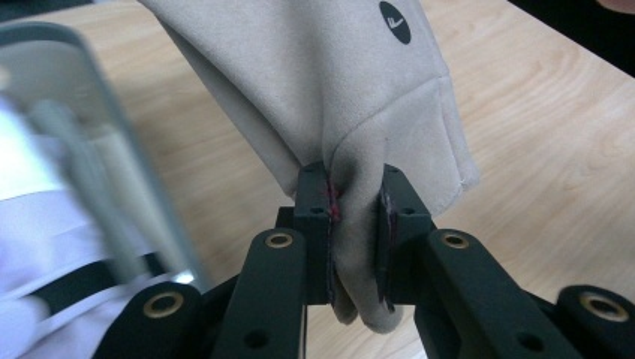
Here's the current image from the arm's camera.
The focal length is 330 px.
Tell me the distance between the camera and the glove near [328, 96]. In centimeters, please. 9.8 centimeters or so.
I want to know how far the surface at [171, 247] is from the camera. In centimeters, please. About 22.8 centimeters from the camera.
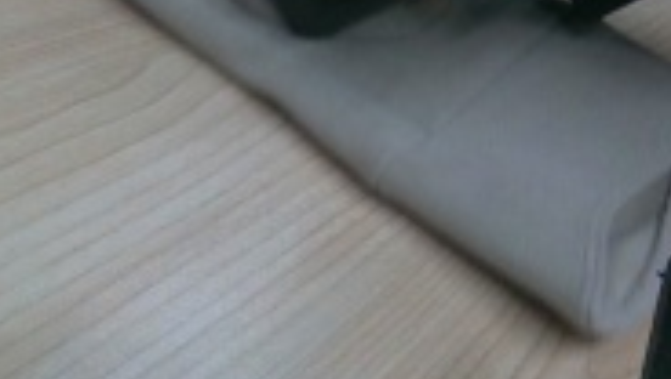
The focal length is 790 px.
Tell me the distance between the camera and the surface at [559, 147]. In centimeters, please. 19.1 centimeters or so.
I want to know how far the pale wooden table near [63, 322] is from the camera. In centimeters, please. About 14.4 centimeters from the camera.
